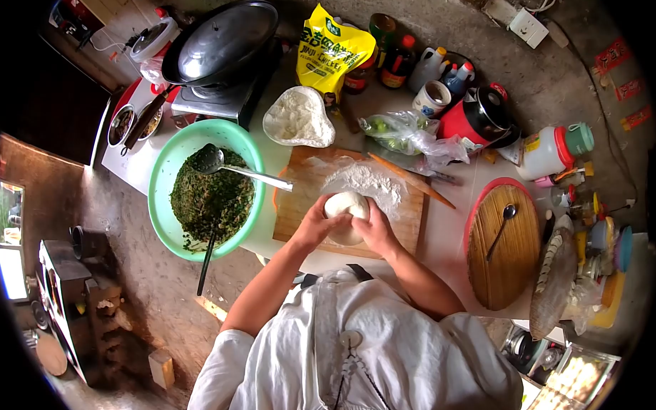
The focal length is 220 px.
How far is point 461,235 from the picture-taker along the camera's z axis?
0.590 m

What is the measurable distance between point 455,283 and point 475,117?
506 mm

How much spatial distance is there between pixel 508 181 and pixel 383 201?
1.353 feet

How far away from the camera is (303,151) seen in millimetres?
594

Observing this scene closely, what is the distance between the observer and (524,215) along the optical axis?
0.473 meters

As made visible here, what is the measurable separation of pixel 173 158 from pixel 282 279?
497mm

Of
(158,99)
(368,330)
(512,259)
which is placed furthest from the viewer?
(512,259)

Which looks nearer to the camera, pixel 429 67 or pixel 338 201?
pixel 338 201

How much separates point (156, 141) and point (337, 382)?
92.1 cm

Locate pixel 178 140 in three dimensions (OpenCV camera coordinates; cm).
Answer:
(-42.7, -18.0, 49.7)

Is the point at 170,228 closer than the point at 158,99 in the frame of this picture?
No

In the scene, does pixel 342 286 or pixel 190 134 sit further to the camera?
pixel 190 134

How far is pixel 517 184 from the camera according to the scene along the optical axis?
1.632 ft

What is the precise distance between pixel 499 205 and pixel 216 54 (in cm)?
84.1

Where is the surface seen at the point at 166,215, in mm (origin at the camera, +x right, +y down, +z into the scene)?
(-475, 33, 516)

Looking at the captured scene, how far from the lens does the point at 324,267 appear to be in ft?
1.861

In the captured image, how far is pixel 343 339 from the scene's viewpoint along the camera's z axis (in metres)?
0.227

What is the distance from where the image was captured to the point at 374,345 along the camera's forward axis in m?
0.208

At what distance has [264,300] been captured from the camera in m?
0.326

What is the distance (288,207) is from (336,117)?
0.301m

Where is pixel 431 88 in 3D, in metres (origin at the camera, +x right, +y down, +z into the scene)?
(0.334, -0.375, 0.576)

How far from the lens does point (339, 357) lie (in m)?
0.204

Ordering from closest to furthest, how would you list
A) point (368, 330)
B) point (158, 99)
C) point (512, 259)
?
1. point (368, 330)
2. point (158, 99)
3. point (512, 259)
